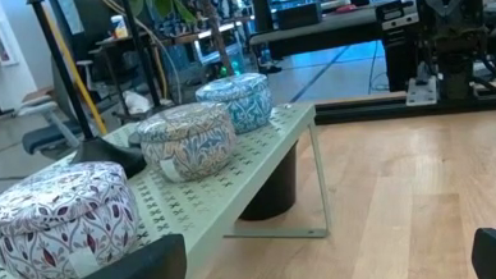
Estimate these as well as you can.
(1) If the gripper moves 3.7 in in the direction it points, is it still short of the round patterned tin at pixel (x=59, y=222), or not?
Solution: Nope.
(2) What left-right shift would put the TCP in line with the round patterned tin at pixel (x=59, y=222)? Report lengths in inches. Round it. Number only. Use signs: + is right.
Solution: -4
